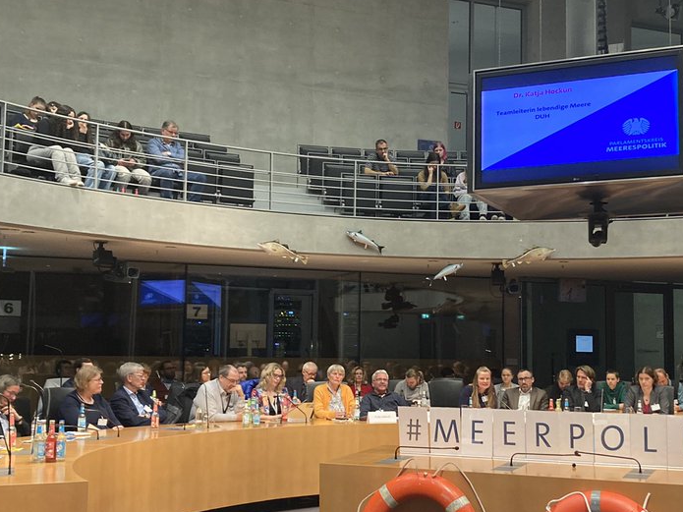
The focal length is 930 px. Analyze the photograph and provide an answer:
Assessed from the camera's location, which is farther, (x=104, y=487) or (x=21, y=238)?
(x=21, y=238)

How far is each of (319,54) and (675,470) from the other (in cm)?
1344

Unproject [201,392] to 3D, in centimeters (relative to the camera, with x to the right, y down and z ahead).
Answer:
(-139, 136, 926)

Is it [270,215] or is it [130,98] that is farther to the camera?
[130,98]

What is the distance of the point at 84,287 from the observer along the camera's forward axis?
47.3 feet

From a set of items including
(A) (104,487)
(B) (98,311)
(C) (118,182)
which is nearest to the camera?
(A) (104,487)

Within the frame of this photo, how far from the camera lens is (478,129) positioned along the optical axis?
6.98m

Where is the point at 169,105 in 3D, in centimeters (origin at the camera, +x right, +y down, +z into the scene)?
(-304, -266, 1677)

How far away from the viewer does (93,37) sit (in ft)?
53.7

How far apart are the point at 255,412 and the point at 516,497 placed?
3805 millimetres

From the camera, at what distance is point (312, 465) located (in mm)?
8959

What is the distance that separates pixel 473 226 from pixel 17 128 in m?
6.34

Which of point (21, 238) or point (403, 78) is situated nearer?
point (21, 238)

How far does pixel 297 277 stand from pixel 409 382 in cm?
459

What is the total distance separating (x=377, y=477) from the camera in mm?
6007

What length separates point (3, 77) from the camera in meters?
15.7

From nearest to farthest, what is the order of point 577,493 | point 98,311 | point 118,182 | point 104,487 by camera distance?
1. point 577,493
2. point 104,487
3. point 118,182
4. point 98,311

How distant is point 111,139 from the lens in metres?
13.9

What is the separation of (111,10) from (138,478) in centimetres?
1145

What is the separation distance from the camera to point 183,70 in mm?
16893

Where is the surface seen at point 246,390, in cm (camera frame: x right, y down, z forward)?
(-120, 170, 1167)

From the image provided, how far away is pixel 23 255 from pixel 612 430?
10203mm

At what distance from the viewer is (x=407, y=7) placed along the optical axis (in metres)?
18.5
